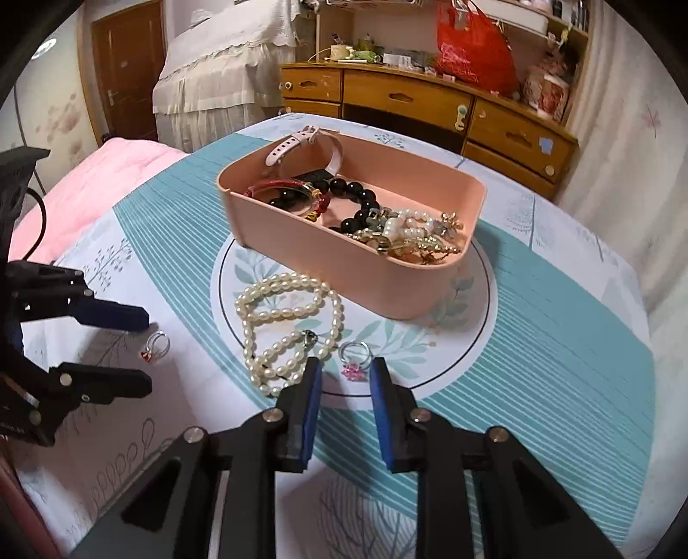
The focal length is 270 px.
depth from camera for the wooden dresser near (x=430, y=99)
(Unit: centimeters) Roughly 65.0 cm from the viewpoint.
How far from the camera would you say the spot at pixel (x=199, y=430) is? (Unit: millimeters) It's 66 mm away.
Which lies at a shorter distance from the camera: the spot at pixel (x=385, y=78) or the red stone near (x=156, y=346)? Going with the red stone near (x=156, y=346).
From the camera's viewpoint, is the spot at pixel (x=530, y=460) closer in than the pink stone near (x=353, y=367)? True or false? True.
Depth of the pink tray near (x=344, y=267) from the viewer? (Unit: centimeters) Roughly 13.9 cm from the viewpoint.
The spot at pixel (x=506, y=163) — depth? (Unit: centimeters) It's roughly 65.1 cm from the lens.
